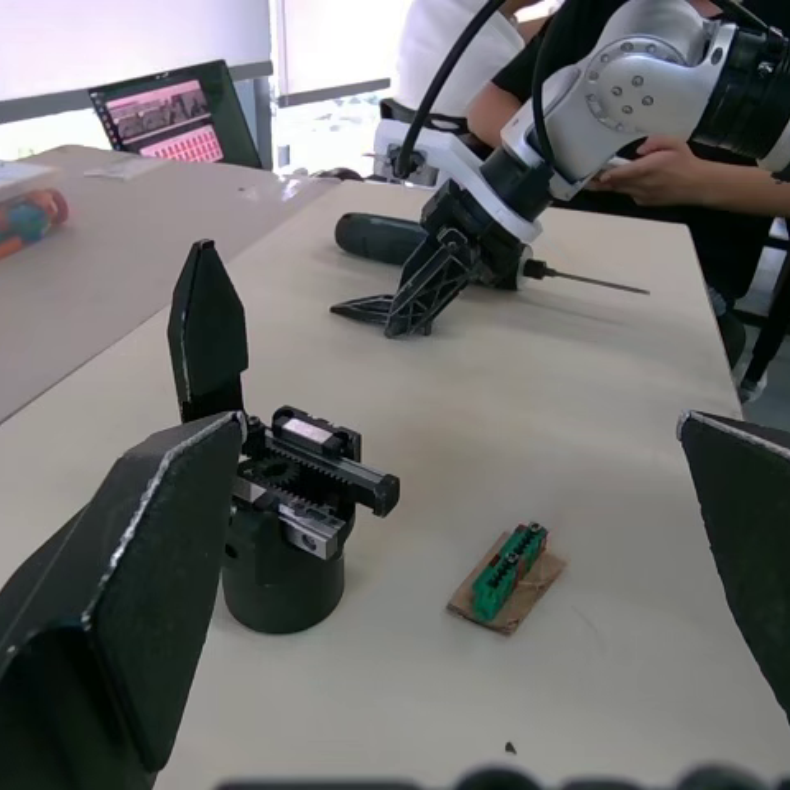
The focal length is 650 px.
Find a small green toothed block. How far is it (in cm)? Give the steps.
Location: (529, 542)
Edge pixels: (474, 613), (538, 525)
Size in pixels = √((538 - 474)² + (613 - 525)²) = 109 px
Actual size ≈ 4.7 cm
Depth = focal length × actual size / size in pixels = 650 × 4.7 / 109 = 28.0 cm
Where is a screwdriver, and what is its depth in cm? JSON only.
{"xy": [535, 270], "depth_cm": 52.1}
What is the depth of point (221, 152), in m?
1.10
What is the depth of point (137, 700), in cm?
6.6
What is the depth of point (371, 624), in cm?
25.3
